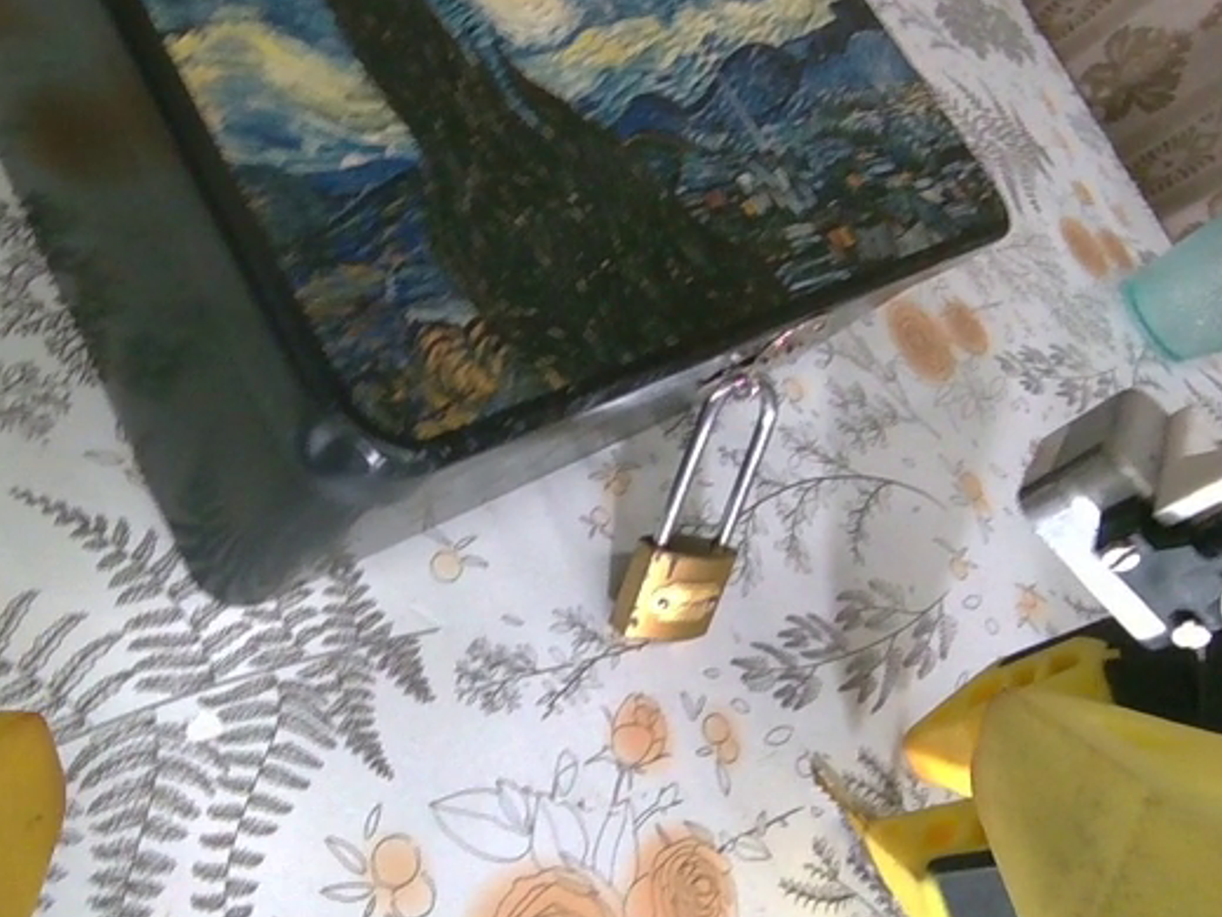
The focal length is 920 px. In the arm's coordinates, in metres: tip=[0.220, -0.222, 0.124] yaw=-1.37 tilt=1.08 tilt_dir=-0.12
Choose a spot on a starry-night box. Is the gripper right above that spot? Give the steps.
Starry-night box: at (513, 109)
Where the gripper would land: (223, 848)
Offset right in the picture ≈ 0.014 m
Offset up in the picture ≈ 0.123 m
Picture right, in the arm's axes = (cos(yaw), sin(yaw)) = (cos(-1.37), sin(-1.37)) = (0.199, -0.980)
Picture up, in the arm's axes = (-sin(yaw), cos(yaw)) = (0.980, 0.199)
Move = offset right * picture right + offset up * picture up = 0.014 * (0.199, -0.980) + 0.123 * (0.980, 0.199) = (0.123, 0.011) m
Target = tip + move = (0.220, -0.222) + (0.123, 0.011) = (0.343, -0.211) m
Distance to move = sqrt(0.123^2 + 0.011^2) = 0.123 m
Lined up (within 0.02 m)? 0.123 >= 0.02, so no
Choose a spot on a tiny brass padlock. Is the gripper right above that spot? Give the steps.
Tiny brass padlock: at (675, 584)
Where the gripper would land: (223, 848)
Offset right in the picture ≈ 0.100 m
Offset up in the picture ≈ 0.063 m
Picture right, in the arm's axes = (cos(yaw), sin(yaw)) = (cos(-1.37), sin(-1.37)) = (0.199, -0.980)
Picture up, in the arm's axes = (-sin(yaw), cos(yaw)) = (0.980, 0.199)
Move = offset right * picture right + offset up * picture up = 0.100 * (0.199, -0.980) + 0.063 * (0.980, 0.199) = (0.082, -0.085) m
Target = tip + move = (0.220, -0.222) + (0.082, -0.085) = (0.302, -0.307) m
Distance to move = sqrt(0.082^2 + (-0.085)^2) = 0.118 m
Lined up (within 0.02 m)? 0.118 >= 0.02, so no
